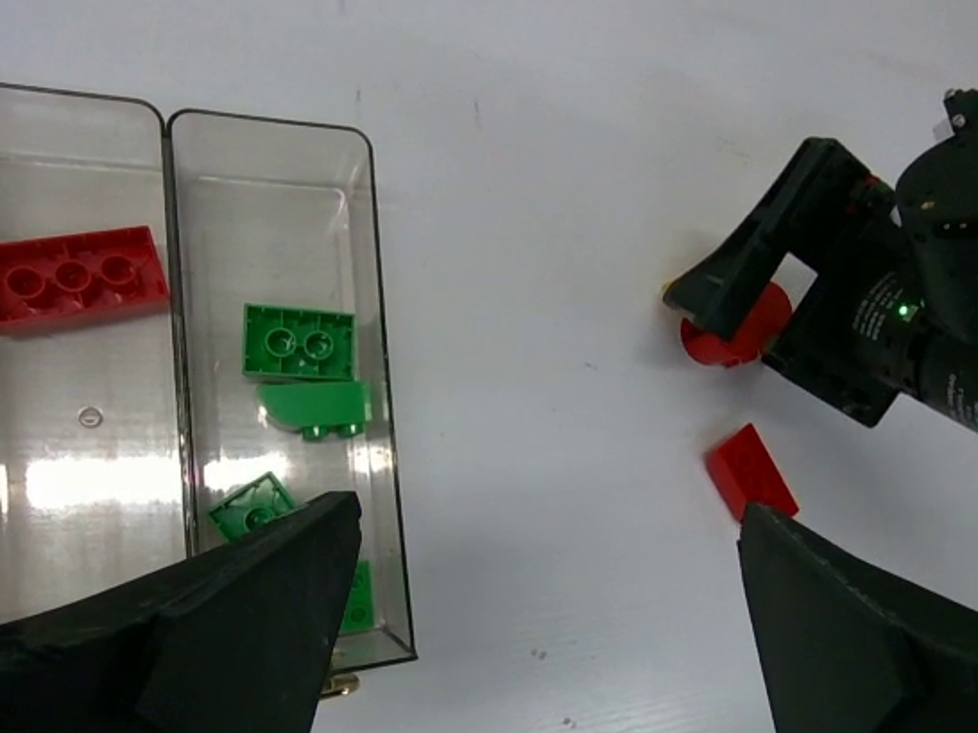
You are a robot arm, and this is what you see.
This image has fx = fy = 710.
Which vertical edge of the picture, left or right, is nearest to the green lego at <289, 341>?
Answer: left
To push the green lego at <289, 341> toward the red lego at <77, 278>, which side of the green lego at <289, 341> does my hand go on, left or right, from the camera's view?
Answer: right
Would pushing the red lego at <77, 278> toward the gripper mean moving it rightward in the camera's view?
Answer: yes
